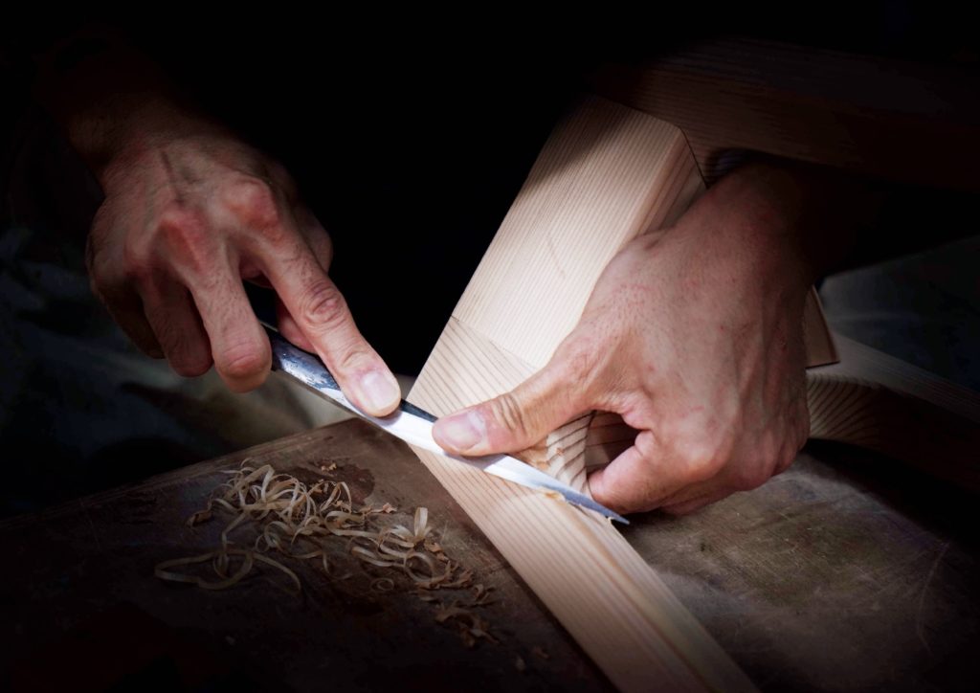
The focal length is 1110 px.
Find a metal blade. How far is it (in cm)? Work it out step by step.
Location: (418, 426)
Edge pixels: (262, 324), (627, 524)
Span in the image = sqrt((627 - 262)^2 + (524 - 324)^2) = 416 px
True span: about 17.5 cm
Depth = focal length * true span / span in the image = 1110 * 17.5 / 416 = 46.7 cm
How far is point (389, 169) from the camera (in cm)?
61.6
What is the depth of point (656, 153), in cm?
46.2
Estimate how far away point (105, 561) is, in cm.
44.4
